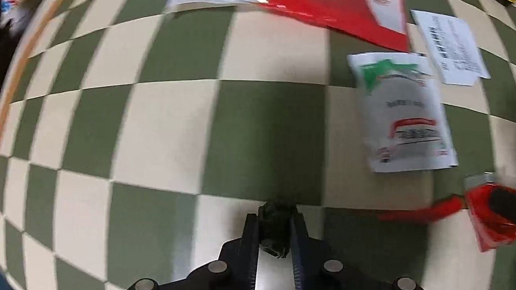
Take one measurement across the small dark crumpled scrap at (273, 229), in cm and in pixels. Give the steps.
Physical size ≈ 3.0 cm
Edges: (269, 254), (279, 200)
Apparent size = √((279 - 269)² + (254 - 200)²) = 55 px
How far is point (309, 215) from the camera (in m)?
0.145
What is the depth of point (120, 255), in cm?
13.7
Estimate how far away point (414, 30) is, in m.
0.183
